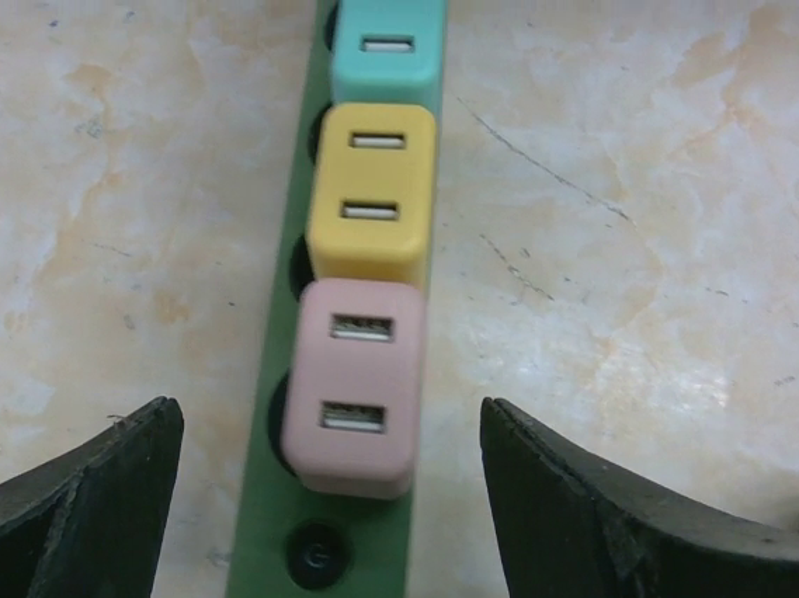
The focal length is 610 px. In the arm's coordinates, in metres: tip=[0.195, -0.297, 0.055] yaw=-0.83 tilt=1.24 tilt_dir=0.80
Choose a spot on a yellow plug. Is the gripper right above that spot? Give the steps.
Yellow plug: at (378, 141)
Spot straight below the gripper: (328, 415)
Offset right in the image: about 0.017 m
Offset up in the image: about 0.054 m
Image right, in the arm's axes = (cos(yaw), sin(yaw)) = (cos(-0.83), sin(-0.83)) = (0.675, -0.738)
Image up, in the arm's axes = (-sin(yaw), cos(yaw)) = (0.738, 0.675)
Move = offset right * image right + offset up * image up = 0.017 * (0.675, -0.738) + 0.054 * (0.738, 0.675) = (0.051, 0.024) m
Goal = tip + move = (0.195, -0.297) + (0.051, 0.024) = (0.246, -0.273) m
Length of the move = sqrt(0.051^2 + 0.024^2) = 0.056 m
Lined up (within 0.02 m)? 0.056 >= 0.02, so no
